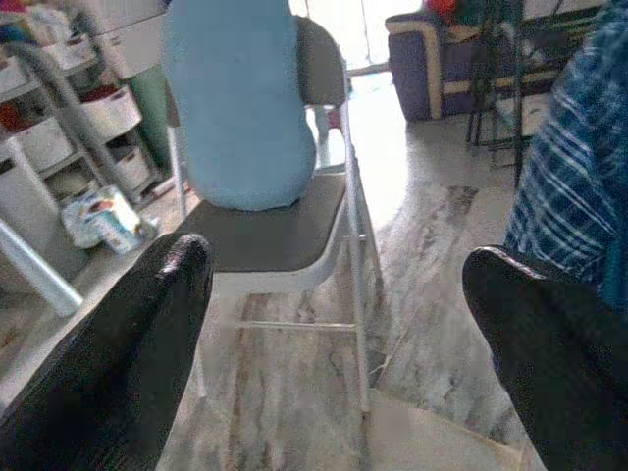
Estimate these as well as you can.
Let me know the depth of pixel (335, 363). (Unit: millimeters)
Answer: ~959 mm
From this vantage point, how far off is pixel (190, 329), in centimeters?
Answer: ~8.4 cm
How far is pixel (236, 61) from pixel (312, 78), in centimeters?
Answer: ~14.6 cm
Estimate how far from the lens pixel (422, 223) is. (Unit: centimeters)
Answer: ~130.0 cm
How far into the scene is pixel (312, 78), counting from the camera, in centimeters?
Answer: ~77.9 cm
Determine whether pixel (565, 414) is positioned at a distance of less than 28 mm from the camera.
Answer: nope
